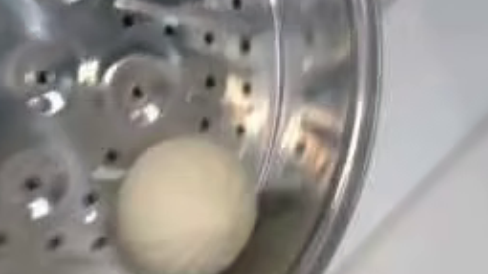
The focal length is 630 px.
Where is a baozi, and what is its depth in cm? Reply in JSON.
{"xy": [186, 209], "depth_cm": 31.6}
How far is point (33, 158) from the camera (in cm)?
31.0
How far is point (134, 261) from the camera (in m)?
0.335
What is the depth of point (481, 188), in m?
0.607
